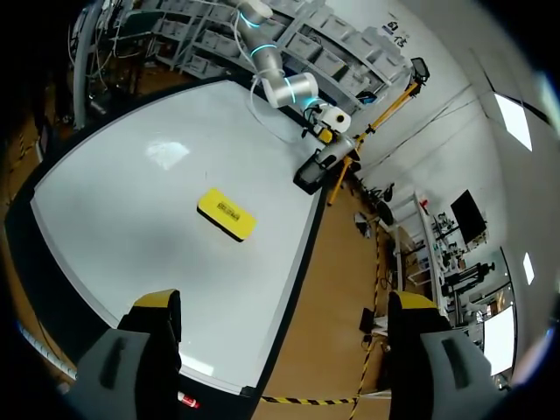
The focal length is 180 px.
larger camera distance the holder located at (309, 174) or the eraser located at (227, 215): the holder
